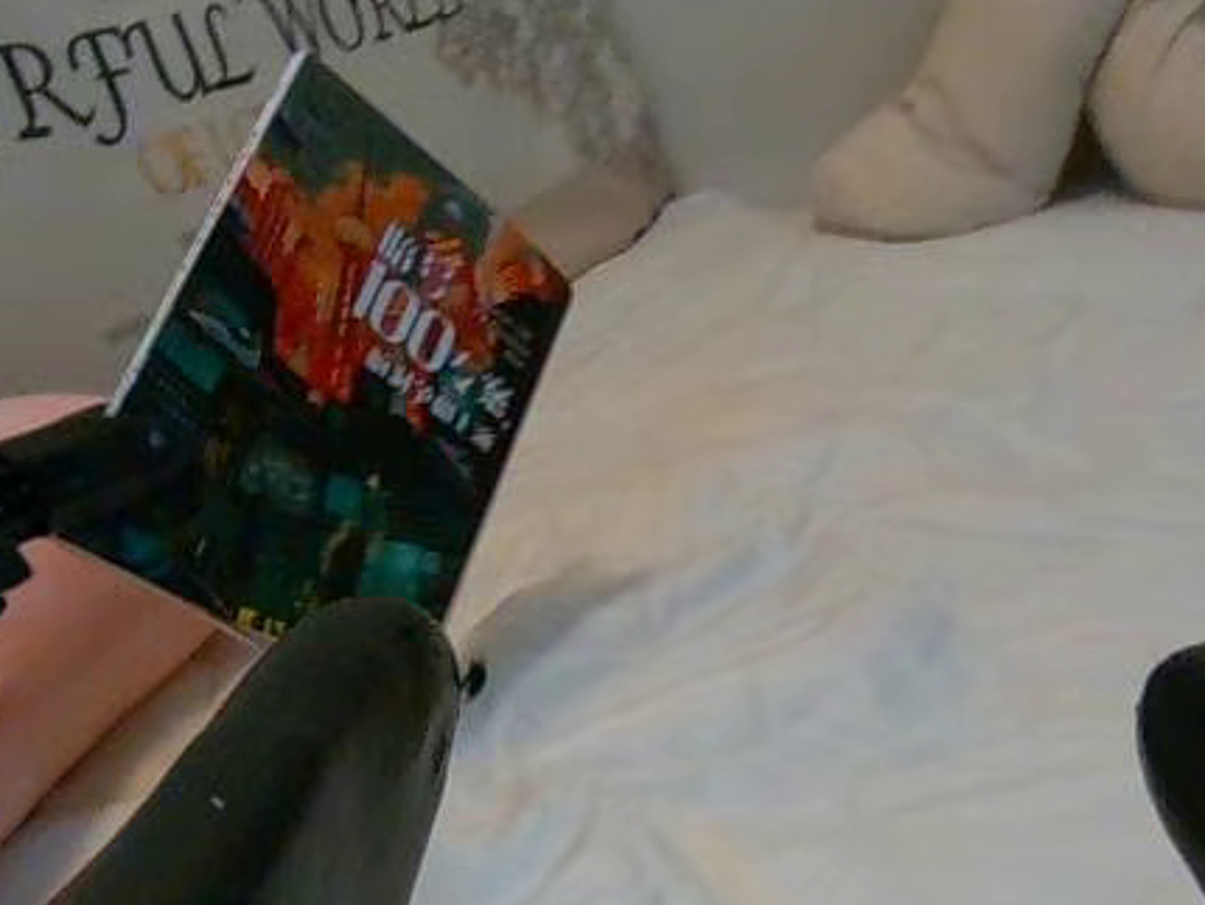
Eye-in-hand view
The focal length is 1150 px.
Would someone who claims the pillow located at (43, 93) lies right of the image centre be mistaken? yes
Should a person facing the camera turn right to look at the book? yes
